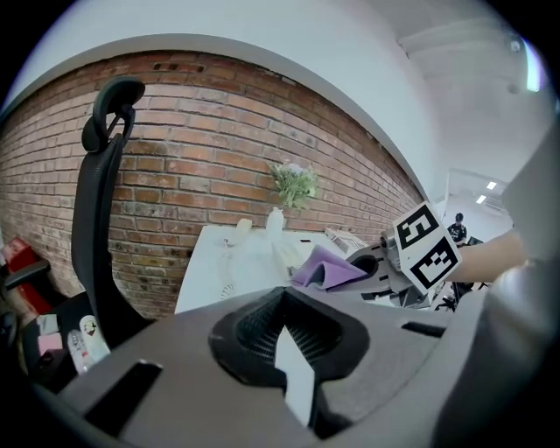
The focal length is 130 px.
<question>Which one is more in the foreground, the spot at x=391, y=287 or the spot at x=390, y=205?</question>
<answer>The spot at x=391, y=287 sits closer.</answer>
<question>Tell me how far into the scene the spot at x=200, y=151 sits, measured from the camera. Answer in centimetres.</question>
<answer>I'd estimate 41.1 centimeters.</answer>
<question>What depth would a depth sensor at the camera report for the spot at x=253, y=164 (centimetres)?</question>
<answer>Approximately 50.4 centimeters.</answer>
